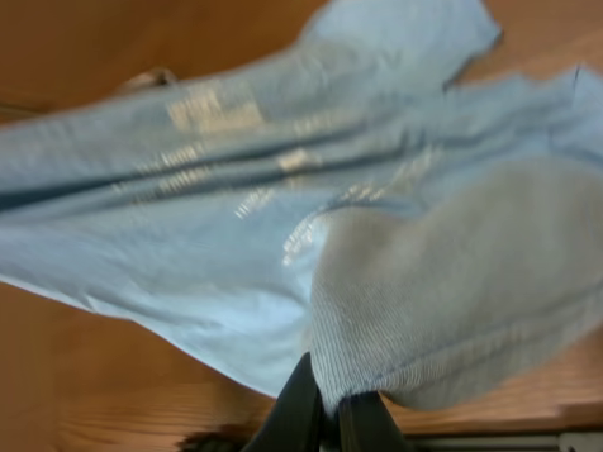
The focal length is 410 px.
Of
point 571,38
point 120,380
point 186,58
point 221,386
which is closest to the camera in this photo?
point 571,38

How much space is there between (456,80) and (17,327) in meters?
0.998

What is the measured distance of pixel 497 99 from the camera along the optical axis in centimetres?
40.8

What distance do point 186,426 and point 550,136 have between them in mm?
658

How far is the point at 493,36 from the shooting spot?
42.8 cm

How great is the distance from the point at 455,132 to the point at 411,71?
98 millimetres

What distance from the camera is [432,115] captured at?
1.410 feet

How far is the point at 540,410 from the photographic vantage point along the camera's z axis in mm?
375

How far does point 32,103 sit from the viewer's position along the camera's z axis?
948 millimetres

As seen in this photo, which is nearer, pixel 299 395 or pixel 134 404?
pixel 299 395

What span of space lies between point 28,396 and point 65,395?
0.316 feet

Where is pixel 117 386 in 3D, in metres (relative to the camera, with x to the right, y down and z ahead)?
(-0.341, 0.299, 0.785)

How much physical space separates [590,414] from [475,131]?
28.5 cm

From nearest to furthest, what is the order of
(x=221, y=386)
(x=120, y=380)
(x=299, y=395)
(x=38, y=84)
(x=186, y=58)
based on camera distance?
(x=299, y=395) → (x=221, y=386) → (x=186, y=58) → (x=120, y=380) → (x=38, y=84)

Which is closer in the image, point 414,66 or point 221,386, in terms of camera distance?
point 414,66

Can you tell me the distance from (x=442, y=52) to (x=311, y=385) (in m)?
0.465

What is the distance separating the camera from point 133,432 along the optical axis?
75.1 centimetres

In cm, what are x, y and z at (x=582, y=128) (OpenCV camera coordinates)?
(26.5, -9.2, 36.8)

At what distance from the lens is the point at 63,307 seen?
91.2 centimetres

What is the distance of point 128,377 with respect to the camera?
76.6cm

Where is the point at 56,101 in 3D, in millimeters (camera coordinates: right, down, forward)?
(-553, -282, 961)

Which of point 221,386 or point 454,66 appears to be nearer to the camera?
point 454,66

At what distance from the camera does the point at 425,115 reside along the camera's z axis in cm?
43.4
